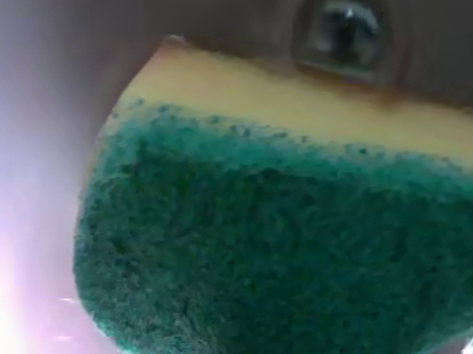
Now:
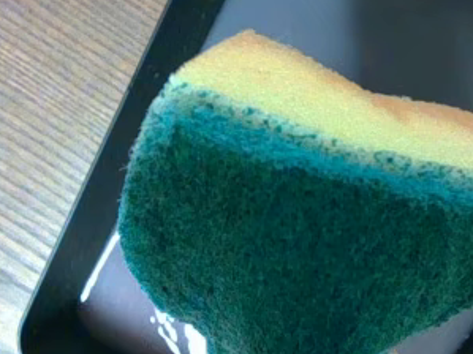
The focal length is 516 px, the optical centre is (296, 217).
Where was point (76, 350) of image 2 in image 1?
out of view
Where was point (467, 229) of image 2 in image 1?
on the gripper
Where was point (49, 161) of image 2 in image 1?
out of view
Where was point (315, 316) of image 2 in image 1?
on the gripper
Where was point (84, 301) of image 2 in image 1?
out of view
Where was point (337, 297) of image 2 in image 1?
on the gripper
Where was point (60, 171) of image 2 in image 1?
out of view
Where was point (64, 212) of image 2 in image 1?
out of view
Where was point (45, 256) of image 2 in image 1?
out of view
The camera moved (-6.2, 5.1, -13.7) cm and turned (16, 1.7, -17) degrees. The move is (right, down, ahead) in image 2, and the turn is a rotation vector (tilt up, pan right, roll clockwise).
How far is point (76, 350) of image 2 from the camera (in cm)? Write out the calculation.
In image 1: out of view, so can't triangulate
Estimated depth ~ 24.4 cm
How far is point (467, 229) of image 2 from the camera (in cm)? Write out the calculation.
In image 1: it moves with the camera, so can't triangulate
Estimated depth ~ 6.8 cm
